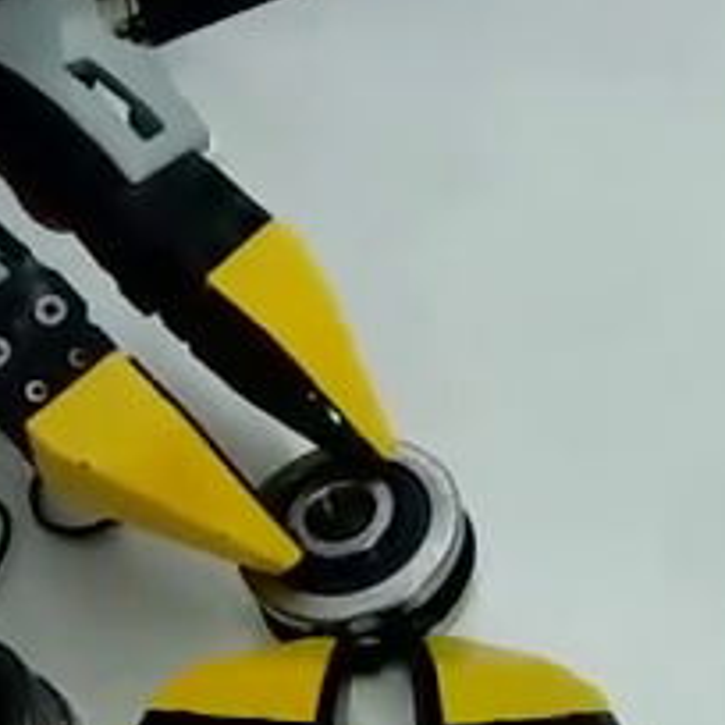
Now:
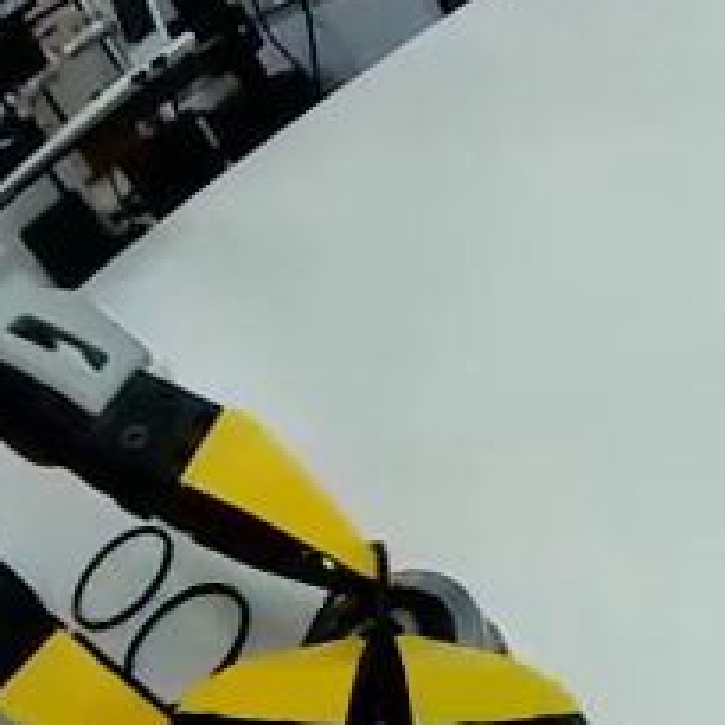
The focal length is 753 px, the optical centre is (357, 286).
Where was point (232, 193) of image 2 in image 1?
[264, 28]
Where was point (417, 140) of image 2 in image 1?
[455, 30]
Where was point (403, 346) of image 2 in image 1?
[400, 221]
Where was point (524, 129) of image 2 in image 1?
[568, 50]
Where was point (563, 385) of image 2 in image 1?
[560, 303]
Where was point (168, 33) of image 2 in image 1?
out of view
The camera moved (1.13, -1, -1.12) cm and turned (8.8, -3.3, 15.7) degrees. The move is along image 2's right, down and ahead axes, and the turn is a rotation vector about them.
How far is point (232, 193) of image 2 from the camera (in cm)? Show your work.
Same point in image 1: (264, 28)
Lens distortion: too large to triangulate
Depth ≈ 58.0 cm
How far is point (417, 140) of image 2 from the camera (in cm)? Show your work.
Same point in image 1: (455, 30)
Lens distortion: too large to triangulate
Depth ≈ 44.9 cm
